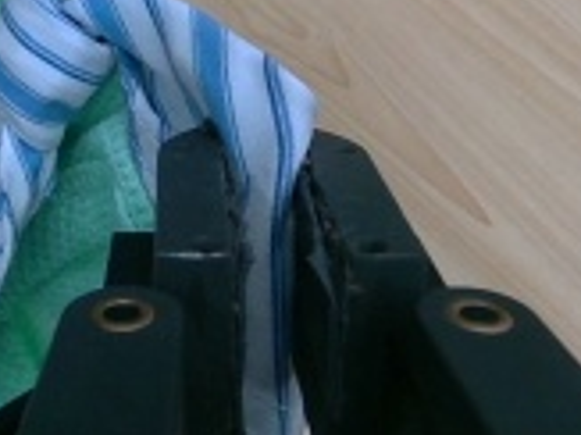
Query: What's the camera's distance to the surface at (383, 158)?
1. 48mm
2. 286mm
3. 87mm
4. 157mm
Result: 2. 286mm
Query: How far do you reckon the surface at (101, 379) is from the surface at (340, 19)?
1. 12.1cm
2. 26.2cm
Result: 2. 26.2cm
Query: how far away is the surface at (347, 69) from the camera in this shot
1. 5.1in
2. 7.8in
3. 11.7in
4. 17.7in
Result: 3. 11.7in
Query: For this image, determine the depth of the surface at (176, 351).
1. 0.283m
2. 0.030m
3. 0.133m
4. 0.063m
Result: 4. 0.063m
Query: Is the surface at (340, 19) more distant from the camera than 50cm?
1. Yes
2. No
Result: 2. No
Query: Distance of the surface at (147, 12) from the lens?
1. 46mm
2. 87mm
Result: 2. 87mm
